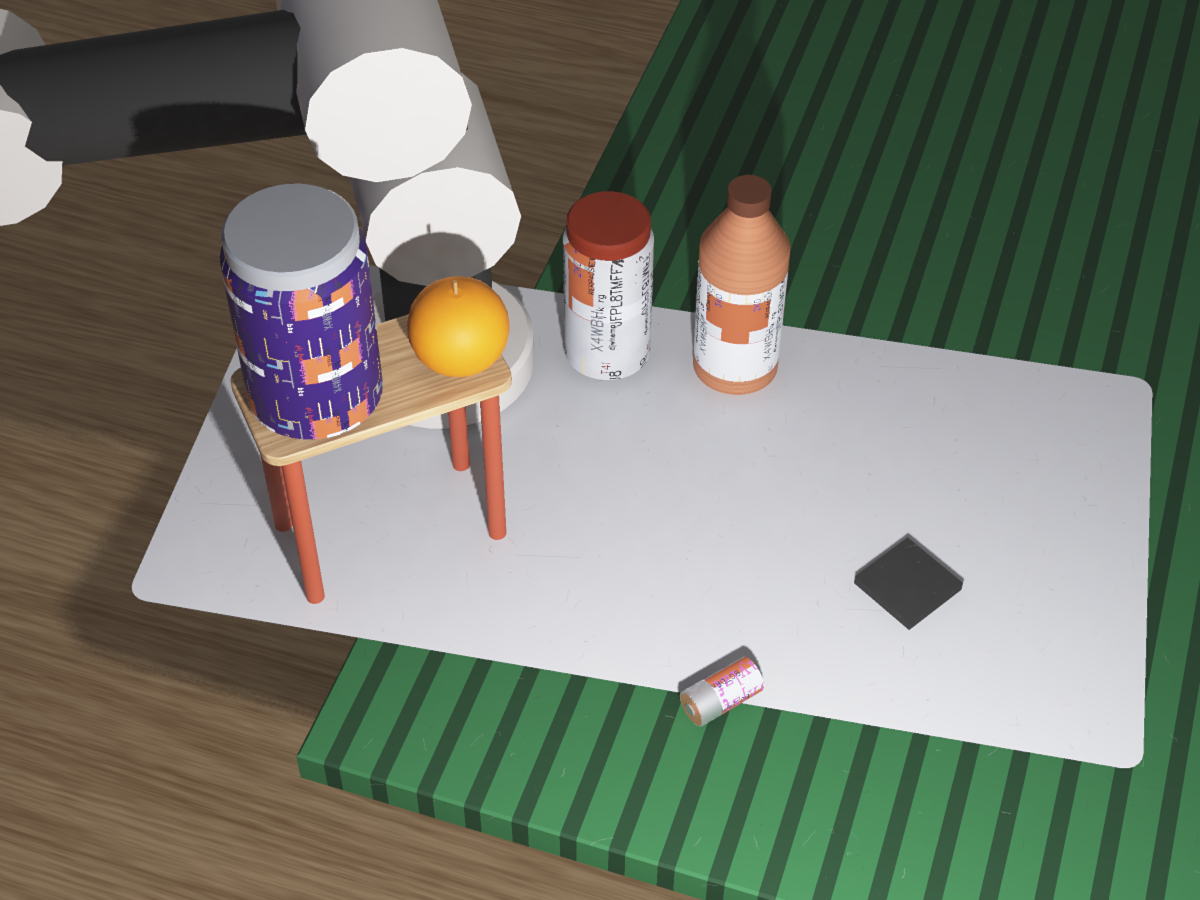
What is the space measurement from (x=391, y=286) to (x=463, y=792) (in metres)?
0.367

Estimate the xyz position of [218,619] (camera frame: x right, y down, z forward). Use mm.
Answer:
(-423, 188, 2164)

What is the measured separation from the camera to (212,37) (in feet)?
4.116

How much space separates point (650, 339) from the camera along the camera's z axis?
1475 millimetres

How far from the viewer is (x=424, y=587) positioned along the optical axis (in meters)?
1.348

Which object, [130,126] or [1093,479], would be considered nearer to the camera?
[130,126]

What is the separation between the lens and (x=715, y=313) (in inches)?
55.47

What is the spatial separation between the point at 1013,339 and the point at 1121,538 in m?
0.200

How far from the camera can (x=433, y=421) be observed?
1432 mm

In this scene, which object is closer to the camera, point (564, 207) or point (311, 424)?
point (311, 424)

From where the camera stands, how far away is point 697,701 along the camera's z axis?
1258 millimetres

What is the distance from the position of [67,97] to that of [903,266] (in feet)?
2.159

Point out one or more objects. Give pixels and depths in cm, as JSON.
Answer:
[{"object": "tile", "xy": [908, 583], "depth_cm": 134.2}]

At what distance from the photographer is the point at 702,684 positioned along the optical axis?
1267 mm

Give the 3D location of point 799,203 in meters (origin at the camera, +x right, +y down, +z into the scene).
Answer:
(0.164, -0.203, 1.604)

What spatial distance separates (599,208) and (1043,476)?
1.231 ft

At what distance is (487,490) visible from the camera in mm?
1337

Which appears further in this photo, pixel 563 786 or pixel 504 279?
pixel 504 279
